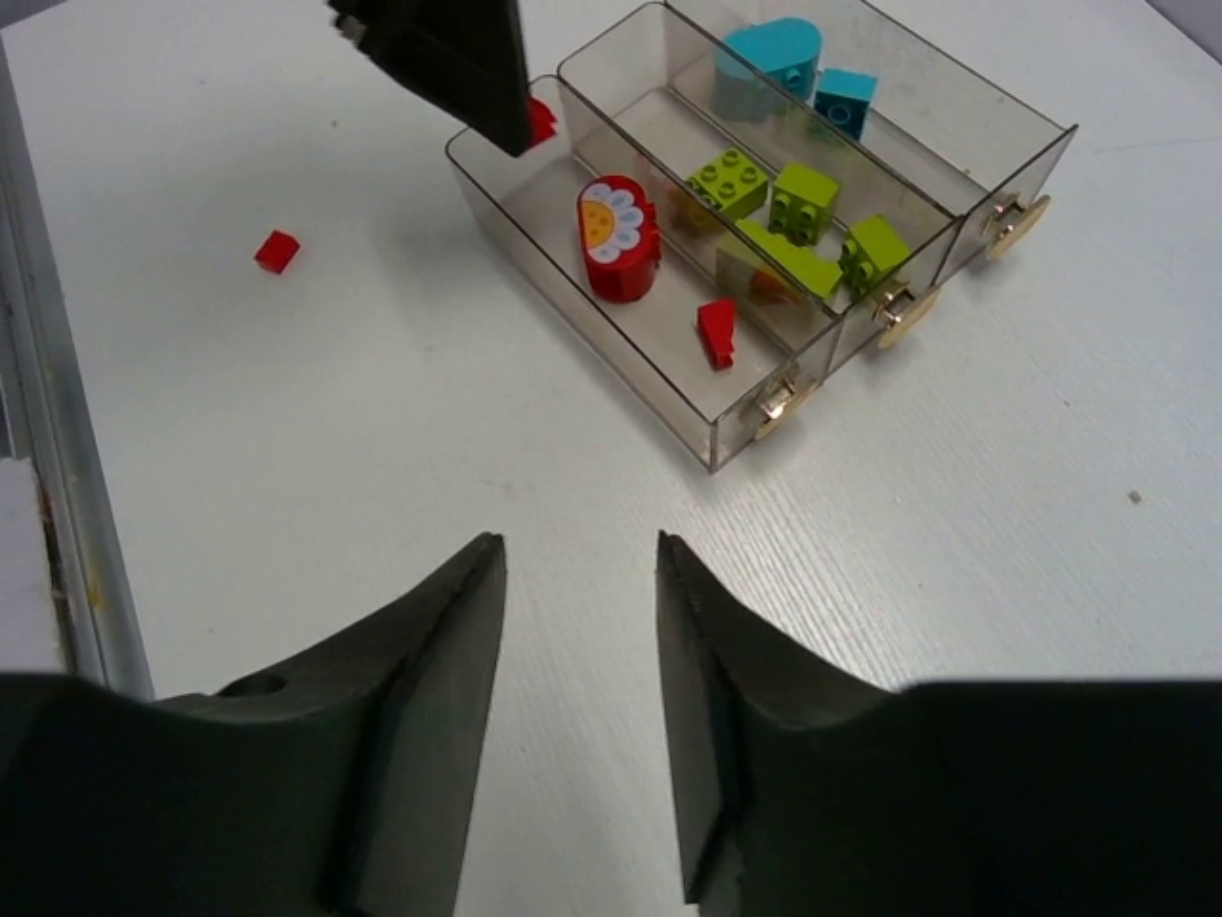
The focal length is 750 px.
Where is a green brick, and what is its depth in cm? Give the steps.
Pixel: (732, 182)
Edges: (711, 162), (757, 208)
Size in the image = sqrt((757 - 711)^2 + (208 - 162)^2) = 65 px
True size: about 3.7 cm
Distance from the camera = focal length * true size / size in the image = 750 * 3.7 / 65 = 42.7 cm
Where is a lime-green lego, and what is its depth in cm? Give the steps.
Pixel: (804, 191)
Edges: (774, 196), (832, 215)
Size in the image = sqrt((832 - 774)^2 + (215 - 196)^2) = 61 px
True size: about 3.3 cm
Distance from the camera = focal length * true size / size in the image = 750 * 3.3 / 61 = 40.6 cm
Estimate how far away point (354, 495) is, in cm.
40.8
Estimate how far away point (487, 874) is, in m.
0.333
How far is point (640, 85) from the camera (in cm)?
47.4
